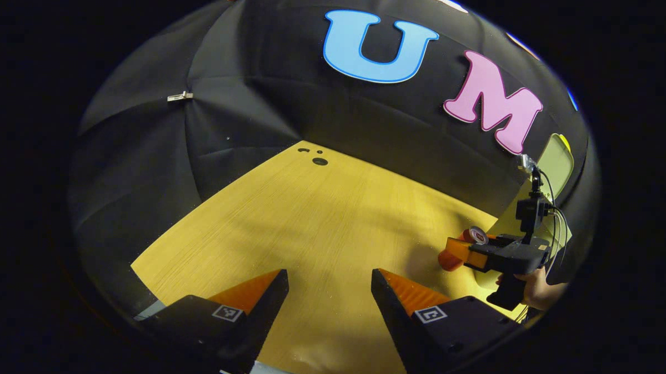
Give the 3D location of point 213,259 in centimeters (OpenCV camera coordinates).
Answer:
(-20.0, 13.6, 22.5)

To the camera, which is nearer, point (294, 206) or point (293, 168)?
point (294, 206)

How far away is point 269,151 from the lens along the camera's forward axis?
2.395 ft

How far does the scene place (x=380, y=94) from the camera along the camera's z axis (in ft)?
1.565

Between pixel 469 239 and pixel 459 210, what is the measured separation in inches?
16.15

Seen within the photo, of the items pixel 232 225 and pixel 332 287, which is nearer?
pixel 332 287

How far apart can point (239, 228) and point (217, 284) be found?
137 millimetres

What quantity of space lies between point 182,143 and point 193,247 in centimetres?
53.0

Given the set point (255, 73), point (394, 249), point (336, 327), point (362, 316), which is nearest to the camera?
point (336, 327)

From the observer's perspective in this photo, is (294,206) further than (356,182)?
No

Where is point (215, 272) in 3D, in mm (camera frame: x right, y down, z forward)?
(-187, 153, 207)

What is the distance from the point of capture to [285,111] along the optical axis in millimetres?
631

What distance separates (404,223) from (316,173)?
1.018 ft

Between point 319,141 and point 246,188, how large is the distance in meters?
0.385

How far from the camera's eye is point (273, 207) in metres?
0.381

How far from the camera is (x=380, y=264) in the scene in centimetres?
31.2

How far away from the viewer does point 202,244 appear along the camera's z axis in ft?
0.794

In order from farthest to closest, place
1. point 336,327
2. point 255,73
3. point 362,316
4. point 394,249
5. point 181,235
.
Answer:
point 255,73
point 394,249
point 181,235
point 362,316
point 336,327

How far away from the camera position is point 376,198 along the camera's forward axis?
511 mm

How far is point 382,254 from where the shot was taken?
33.5cm

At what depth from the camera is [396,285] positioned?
0.107 metres

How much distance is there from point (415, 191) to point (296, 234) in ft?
1.586

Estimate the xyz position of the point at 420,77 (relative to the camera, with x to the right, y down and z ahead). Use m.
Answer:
(0.263, -0.373, 0.388)
